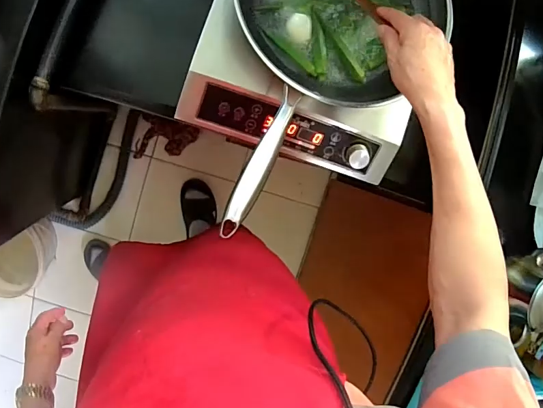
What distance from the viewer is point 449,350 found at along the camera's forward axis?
33.4 cm

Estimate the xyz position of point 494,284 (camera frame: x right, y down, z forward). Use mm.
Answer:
(226, 81, 378)

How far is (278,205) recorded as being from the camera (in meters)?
1.331

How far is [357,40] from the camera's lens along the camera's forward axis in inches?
23.39

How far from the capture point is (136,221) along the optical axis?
1.339m

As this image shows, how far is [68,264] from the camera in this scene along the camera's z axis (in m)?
1.286

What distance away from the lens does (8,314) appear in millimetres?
1301

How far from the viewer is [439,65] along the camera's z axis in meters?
0.406

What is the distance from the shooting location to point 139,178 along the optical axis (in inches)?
52.57

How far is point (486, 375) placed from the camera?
269 millimetres

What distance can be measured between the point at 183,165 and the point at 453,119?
3.469 feet

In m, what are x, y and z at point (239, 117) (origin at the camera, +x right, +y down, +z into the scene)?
(-0.047, -0.128, 0.615)

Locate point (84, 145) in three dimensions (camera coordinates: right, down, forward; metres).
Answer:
(-0.581, -0.182, 1.211)

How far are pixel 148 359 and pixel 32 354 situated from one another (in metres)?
0.310
